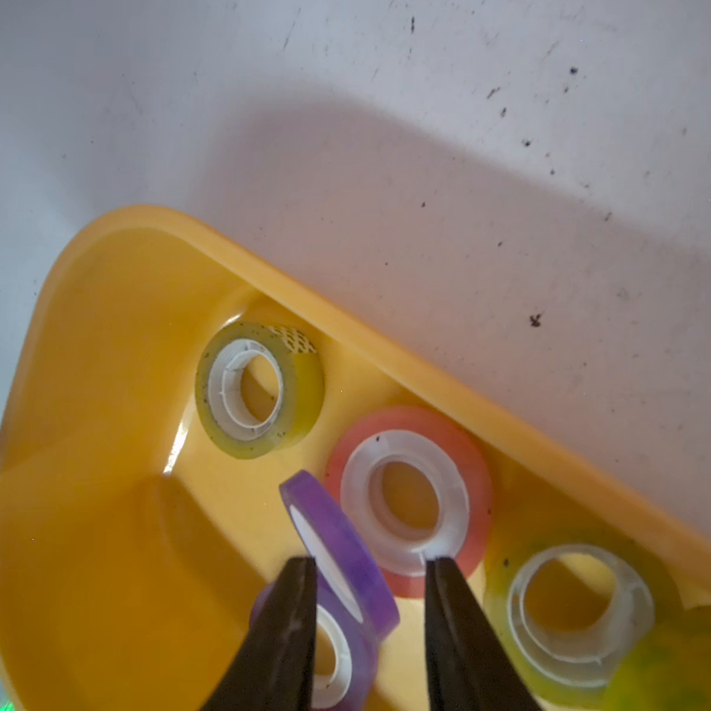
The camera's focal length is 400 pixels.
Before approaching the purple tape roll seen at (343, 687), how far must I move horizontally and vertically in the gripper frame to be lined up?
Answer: Left 1.4 cm / down 7.9 cm.
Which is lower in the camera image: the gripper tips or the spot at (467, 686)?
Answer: The spot at (467, 686).
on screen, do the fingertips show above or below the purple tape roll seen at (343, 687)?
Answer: Above.
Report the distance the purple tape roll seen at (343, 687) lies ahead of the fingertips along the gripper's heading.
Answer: 1.7 cm.
